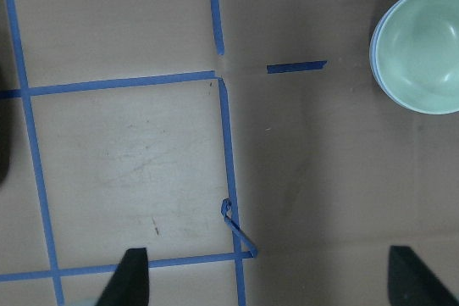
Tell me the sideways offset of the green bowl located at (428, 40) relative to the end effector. 8.4 inches to the right to line up with the green bowl located at (428, 40).
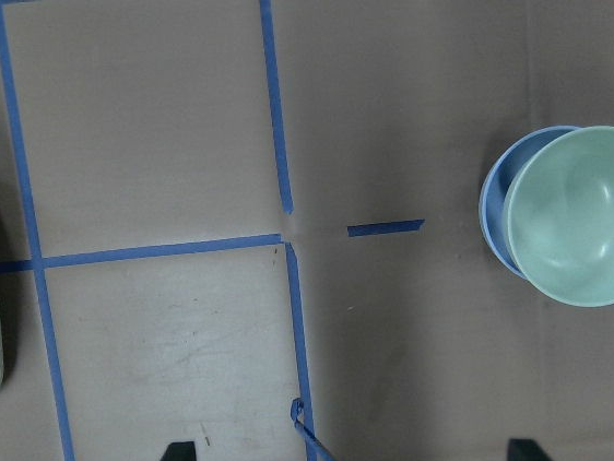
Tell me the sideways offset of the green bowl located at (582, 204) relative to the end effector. 9.3 inches to the right to line up with the green bowl located at (582, 204).
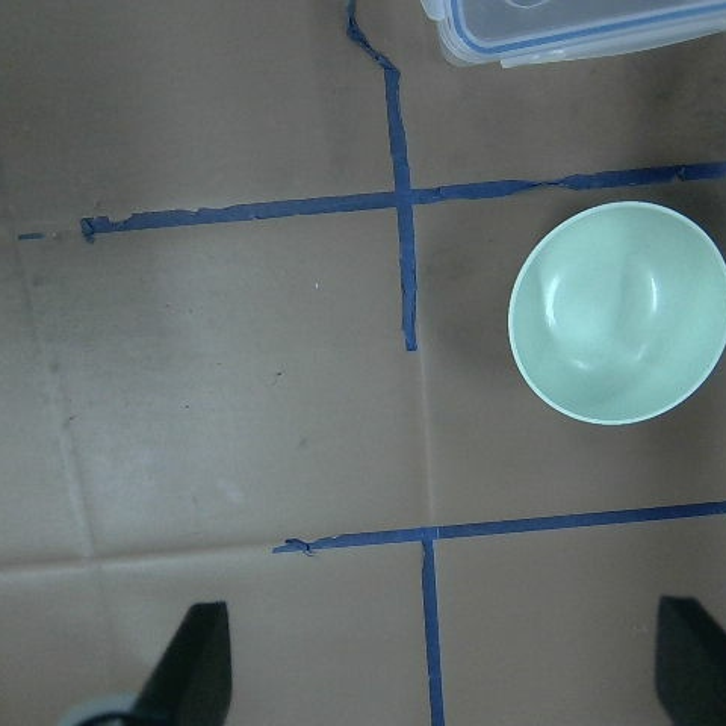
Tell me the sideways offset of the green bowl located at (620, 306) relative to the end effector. 5.6 inches to the right to line up with the green bowl located at (620, 306).
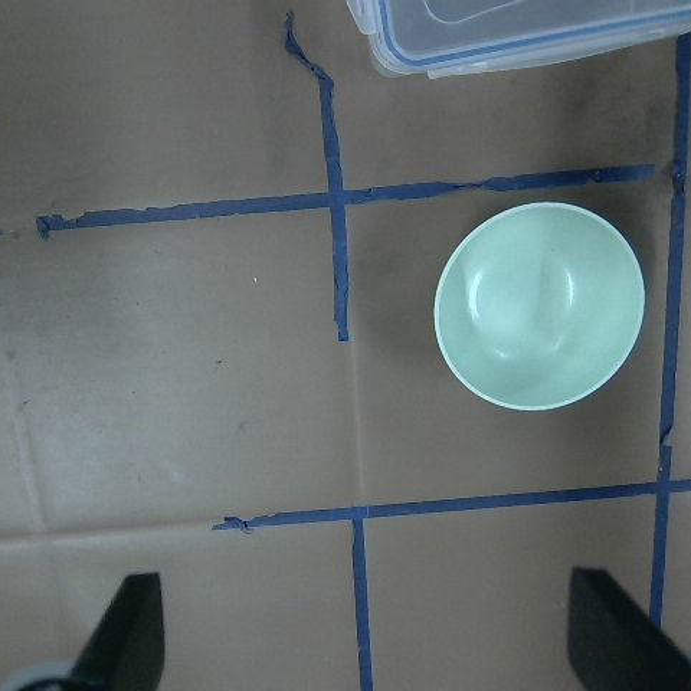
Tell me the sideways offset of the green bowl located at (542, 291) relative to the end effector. 5.9 inches to the right to line up with the green bowl located at (542, 291).
